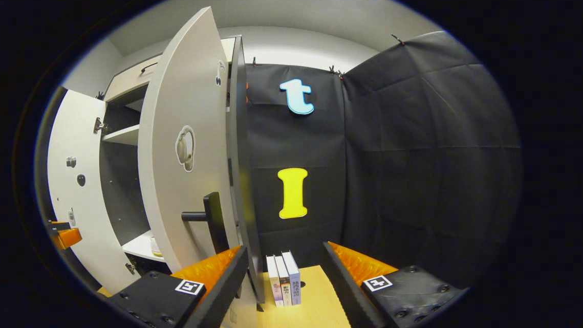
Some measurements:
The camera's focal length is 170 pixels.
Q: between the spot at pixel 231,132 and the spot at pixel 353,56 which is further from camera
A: spot at pixel 353,56
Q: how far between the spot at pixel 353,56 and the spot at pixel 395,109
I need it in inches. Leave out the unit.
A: 39.6
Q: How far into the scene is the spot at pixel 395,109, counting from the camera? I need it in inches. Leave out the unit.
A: 26.5
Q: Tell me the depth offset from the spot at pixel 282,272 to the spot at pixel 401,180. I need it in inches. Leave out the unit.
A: 8.4
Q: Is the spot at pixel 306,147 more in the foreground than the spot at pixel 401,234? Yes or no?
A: no
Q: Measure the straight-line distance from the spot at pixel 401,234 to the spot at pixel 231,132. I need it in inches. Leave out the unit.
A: 33.8
